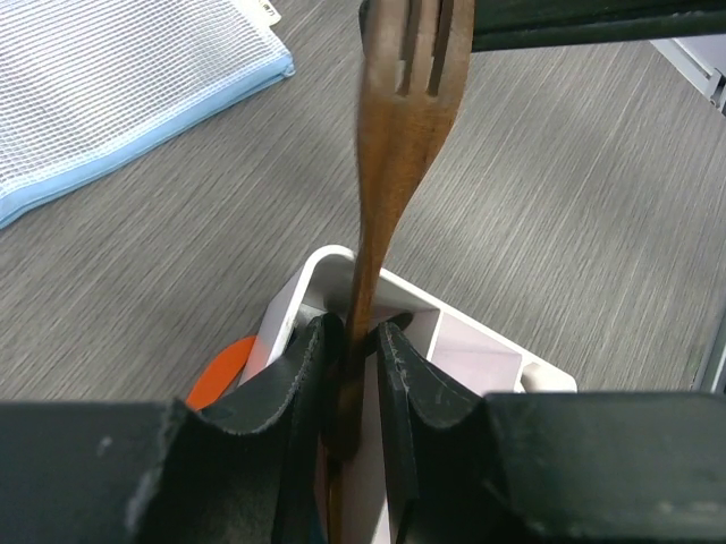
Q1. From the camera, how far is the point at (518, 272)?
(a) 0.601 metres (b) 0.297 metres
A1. b

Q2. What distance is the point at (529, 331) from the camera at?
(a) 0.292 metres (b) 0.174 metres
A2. a

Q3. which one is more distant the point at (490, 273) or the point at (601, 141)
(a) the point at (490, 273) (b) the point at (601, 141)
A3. b

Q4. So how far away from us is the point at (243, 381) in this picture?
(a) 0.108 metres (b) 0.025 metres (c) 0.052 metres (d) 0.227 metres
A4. d

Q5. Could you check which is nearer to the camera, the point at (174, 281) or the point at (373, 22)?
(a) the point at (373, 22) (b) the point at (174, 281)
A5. a

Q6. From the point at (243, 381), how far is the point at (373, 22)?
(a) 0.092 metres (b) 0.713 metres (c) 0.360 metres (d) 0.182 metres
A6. d

